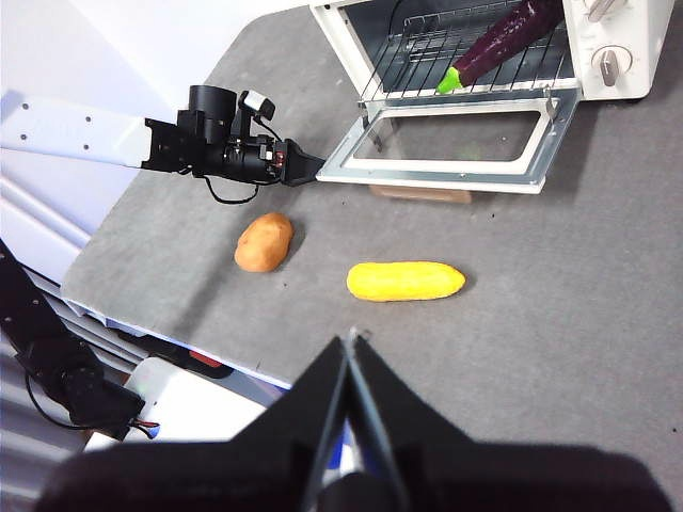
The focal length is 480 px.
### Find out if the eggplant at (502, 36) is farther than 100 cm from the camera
No.

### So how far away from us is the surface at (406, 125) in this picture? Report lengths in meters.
0.698 m.

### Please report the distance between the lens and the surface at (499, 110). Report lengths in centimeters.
56.9 cm.

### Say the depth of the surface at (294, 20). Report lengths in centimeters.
104.8 cm.

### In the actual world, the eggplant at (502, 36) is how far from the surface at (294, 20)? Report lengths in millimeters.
658 mm.

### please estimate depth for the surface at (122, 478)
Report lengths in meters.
0.052 m.

